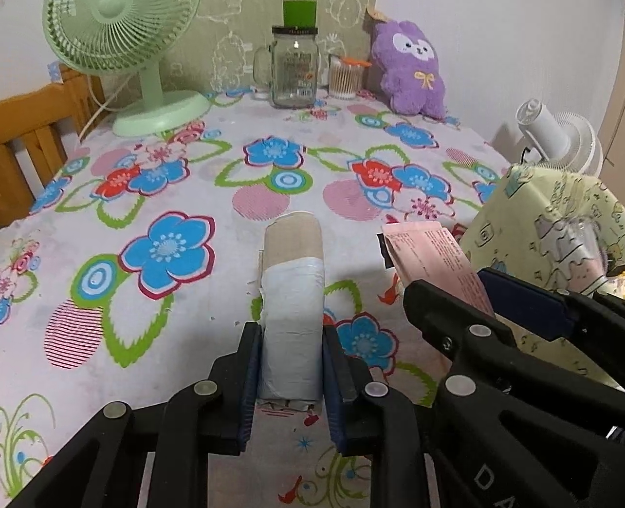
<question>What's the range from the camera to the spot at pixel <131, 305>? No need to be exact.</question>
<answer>18 centimetres</answer>
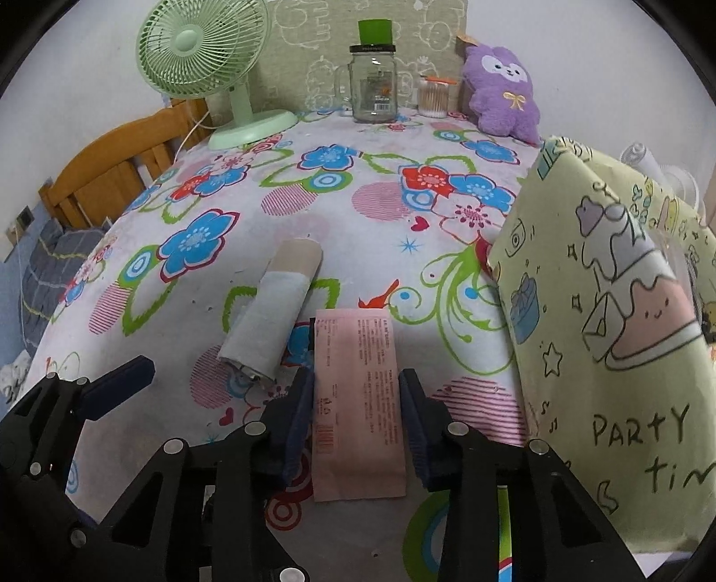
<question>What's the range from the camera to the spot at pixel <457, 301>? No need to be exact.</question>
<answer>15 centimetres</answer>
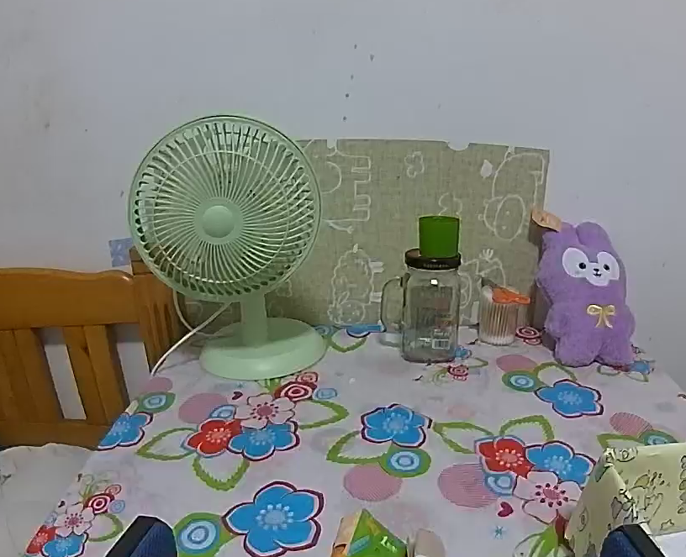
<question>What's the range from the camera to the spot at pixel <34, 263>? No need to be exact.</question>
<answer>80 centimetres</answer>
